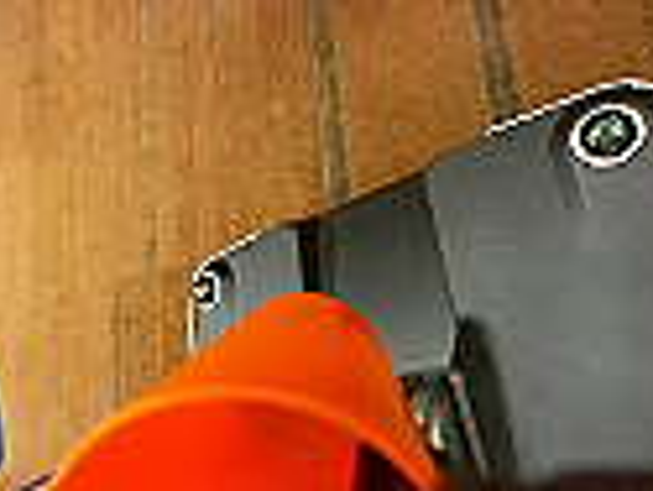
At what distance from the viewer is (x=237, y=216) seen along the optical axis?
1.103 meters

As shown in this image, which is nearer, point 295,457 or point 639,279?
point 295,457

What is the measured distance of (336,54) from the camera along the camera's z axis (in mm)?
985

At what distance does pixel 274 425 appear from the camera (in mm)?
135

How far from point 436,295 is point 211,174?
31.20 inches

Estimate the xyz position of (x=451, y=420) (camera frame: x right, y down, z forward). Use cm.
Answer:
(11.2, 15.6, 42.0)

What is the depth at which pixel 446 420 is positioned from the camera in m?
0.416

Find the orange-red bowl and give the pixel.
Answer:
(274, 404)

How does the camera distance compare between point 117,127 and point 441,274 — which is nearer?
point 441,274

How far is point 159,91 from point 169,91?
4.6 cm

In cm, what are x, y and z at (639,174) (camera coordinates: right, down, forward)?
(27.5, -6.2, 41.2)

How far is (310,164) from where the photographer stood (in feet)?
3.266

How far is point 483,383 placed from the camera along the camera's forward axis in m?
0.459

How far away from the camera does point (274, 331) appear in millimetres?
133

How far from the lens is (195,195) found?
1.194 metres

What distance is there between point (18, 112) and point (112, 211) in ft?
2.650

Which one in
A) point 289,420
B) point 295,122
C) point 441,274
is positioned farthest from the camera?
point 295,122

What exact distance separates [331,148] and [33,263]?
125.8 centimetres
